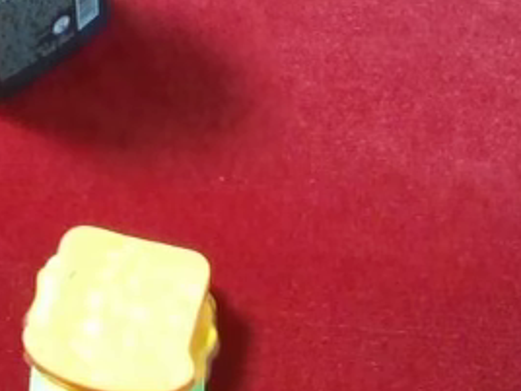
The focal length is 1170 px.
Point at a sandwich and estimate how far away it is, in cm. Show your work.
Location: (121, 337)
Edges: (29, 309), (215, 352)
Size in pixels = sqrt((215 - 29)**2 + (352 - 309)**2) = 191 px
True size ~ 5.8 cm
Distance = focal length * true size / size in pixels = 1170 * 5.8 / 191 = 35.5 cm
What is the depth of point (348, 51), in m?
0.440
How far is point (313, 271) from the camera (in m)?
0.392
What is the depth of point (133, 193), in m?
0.409
